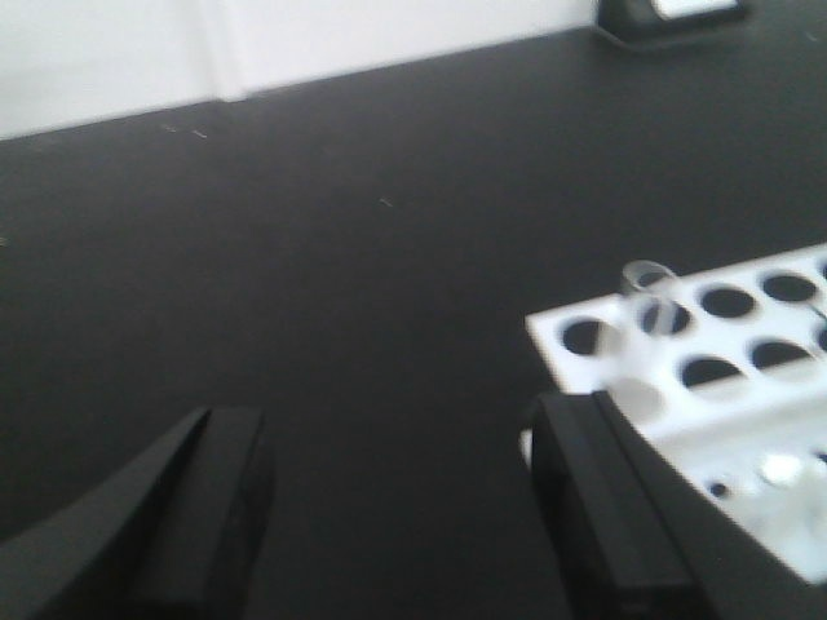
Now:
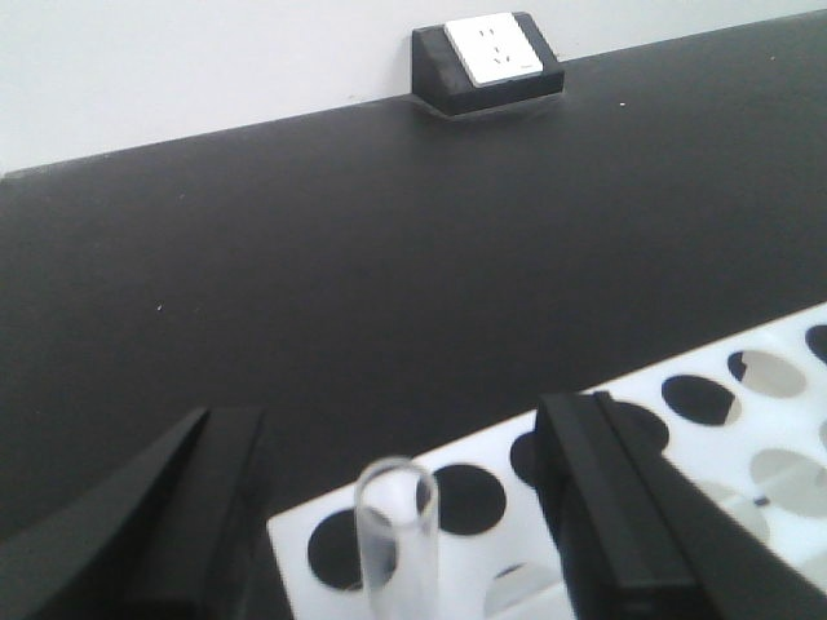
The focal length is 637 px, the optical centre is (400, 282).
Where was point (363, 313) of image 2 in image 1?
[555, 220]
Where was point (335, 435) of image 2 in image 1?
[537, 308]
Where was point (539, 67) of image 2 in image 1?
[731, 1]
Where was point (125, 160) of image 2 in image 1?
[342, 84]
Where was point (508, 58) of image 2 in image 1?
out of view
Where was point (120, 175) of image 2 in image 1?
[340, 96]
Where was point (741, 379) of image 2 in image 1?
out of view
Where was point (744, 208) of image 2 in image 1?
out of view
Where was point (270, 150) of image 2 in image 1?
[464, 77]
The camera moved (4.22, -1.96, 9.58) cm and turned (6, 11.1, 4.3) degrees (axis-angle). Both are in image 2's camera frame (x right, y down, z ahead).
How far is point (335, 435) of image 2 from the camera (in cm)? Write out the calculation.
Match in image 1: (537, 308)
Lens distortion: small
Corrected for the turn = (537, 308) rotated by (-6, -11.1, -4.3) degrees = (416, 368)
Parallax in x = 416 - 335 = 81 px
Pixels from centre = 416 - 400 = 16 px
Depth = (focal length * move right - pixels from centre * move ahead) / parallax = (637 * 4.22 - 16 * 9.58) / 81 = (2688.14 - 153.28) / 81 = 2534.86 / 81 = 31.3 cm
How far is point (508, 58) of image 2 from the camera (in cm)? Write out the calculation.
Match in image 1: out of view, so can't triangulate
Depth ≈ 68.7 cm
